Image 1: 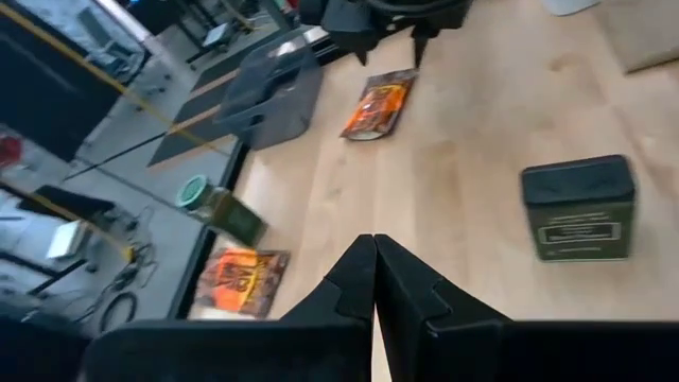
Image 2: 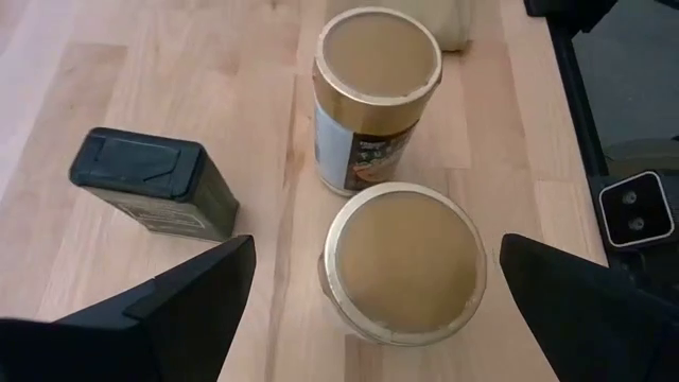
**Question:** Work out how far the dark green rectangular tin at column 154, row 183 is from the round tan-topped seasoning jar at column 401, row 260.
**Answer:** 11.6 cm.

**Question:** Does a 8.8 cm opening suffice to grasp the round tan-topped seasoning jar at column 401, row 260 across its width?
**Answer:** Yes.

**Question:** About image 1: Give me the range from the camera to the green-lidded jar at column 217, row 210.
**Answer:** 40.1 cm.

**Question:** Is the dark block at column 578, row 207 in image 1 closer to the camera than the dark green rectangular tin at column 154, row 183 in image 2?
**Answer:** No.

